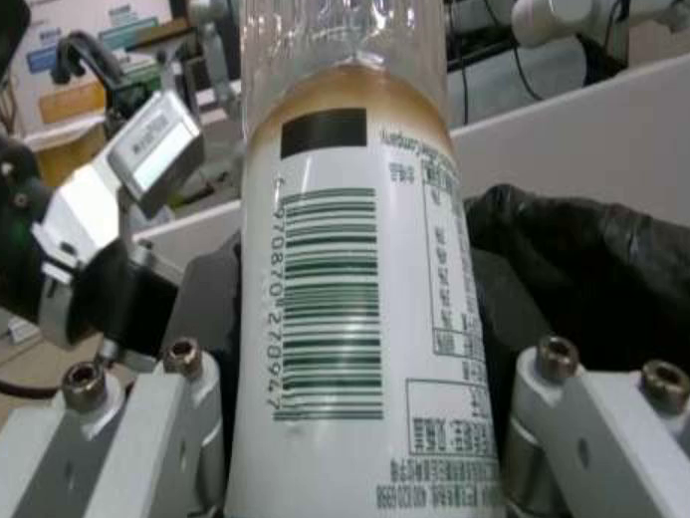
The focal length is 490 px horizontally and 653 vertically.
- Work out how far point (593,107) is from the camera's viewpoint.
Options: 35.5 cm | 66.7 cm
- 66.7 cm
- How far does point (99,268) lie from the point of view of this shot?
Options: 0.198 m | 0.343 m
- 0.198 m
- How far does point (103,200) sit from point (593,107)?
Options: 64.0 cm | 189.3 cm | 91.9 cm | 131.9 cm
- 64.0 cm
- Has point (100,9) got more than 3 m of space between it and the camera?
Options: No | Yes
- Yes
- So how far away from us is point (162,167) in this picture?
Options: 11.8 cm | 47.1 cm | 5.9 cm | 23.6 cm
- 23.6 cm
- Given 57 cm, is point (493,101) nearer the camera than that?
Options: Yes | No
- No
